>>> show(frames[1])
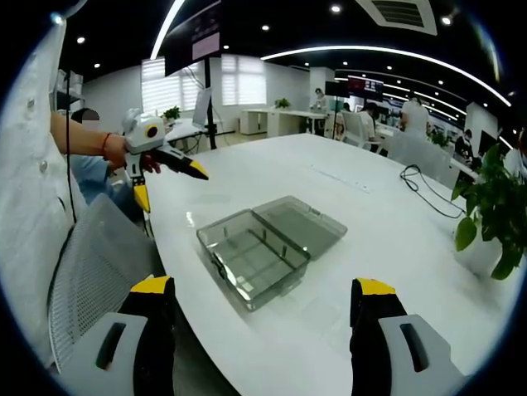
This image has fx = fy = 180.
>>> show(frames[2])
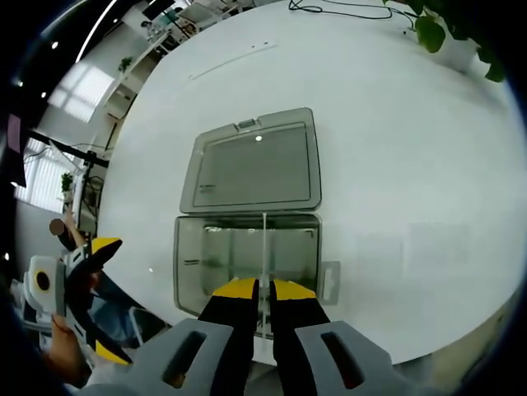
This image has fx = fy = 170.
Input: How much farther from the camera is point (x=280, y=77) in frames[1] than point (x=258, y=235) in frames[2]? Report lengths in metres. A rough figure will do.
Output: 5.00 m
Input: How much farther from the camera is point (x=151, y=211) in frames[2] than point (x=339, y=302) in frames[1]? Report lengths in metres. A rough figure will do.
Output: 0.08 m
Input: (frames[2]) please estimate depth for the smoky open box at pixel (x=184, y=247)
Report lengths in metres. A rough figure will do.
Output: 0.19 m
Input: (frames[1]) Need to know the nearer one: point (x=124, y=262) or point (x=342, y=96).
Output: point (x=124, y=262)
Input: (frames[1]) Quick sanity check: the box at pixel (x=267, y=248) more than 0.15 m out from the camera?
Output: yes
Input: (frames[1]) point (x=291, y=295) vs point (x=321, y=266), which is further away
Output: point (x=321, y=266)
